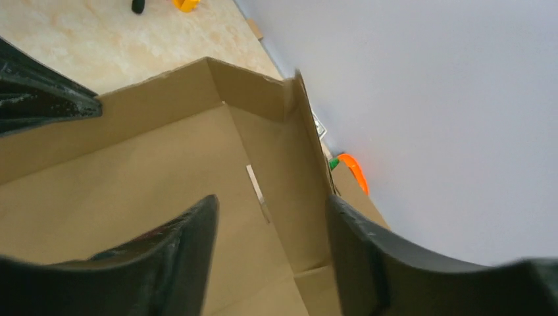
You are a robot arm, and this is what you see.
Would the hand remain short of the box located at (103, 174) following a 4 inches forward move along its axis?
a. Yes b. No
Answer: b.
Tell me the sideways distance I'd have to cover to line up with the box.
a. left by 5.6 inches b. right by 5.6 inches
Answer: a.
